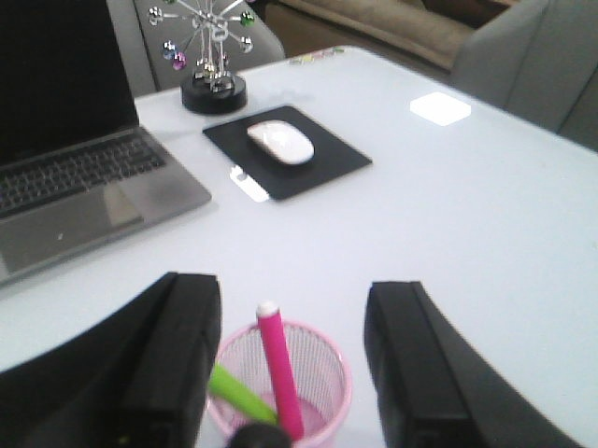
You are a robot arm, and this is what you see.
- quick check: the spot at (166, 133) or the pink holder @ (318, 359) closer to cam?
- the pink holder @ (318, 359)
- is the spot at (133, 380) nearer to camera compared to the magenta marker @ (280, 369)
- yes
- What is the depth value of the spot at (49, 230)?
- 49.2 centimeters
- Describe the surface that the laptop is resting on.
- It is resting on a smooth white tabletop.
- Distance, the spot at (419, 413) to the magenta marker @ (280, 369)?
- 23.8 centimeters
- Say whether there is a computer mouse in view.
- Yes, there is.
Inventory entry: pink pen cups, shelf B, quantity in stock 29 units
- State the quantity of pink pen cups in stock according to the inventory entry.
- The entry lists 29 units in stock.
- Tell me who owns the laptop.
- Can't tell from the photo.
